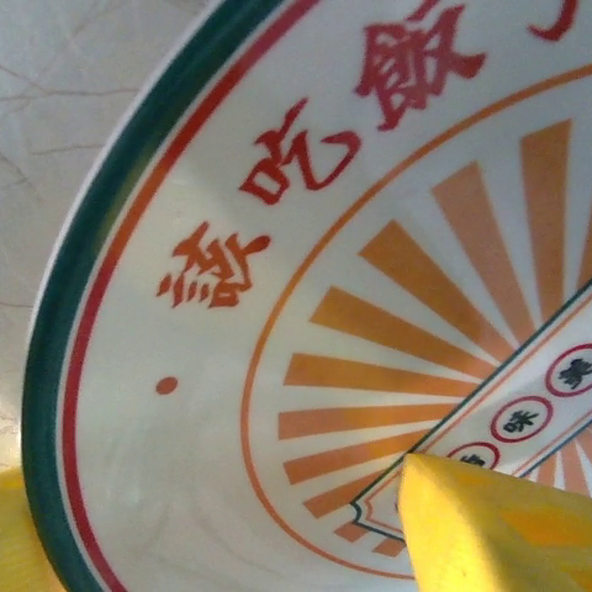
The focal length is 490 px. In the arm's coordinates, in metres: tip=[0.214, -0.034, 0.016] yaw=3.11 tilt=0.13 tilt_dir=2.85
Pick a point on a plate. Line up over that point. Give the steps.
Plate: pixel (348, 252)
Where the gripper would land: (242, 480)
Offset right in the image: about 0.013 m
Offset up in the image: about 0.049 m
Image right, in the arm's axes = (cos(yaw), sin(yaw)) = (cos(3.11), sin(3.11)) = (-1.000, 0.032)
Image up, in the arm's axes = (-sin(yaw), cos(yaw)) = (-0.032, -1.000)
Move = offset right * image right + offset up * image up = 0.013 * (-1.000, 0.032) + 0.049 * (-0.032, -1.000) = (-0.015, -0.049) m
New position = tip + move = (0.214, -0.034) + (-0.015, -0.049) = (0.199, -0.083) m
Length of the move = sqrt((-0.015)^2 + (-0.049)^2) = 0.051 m
Already lined up (within 0.02 m)? 0.051 >= 0.02, so no
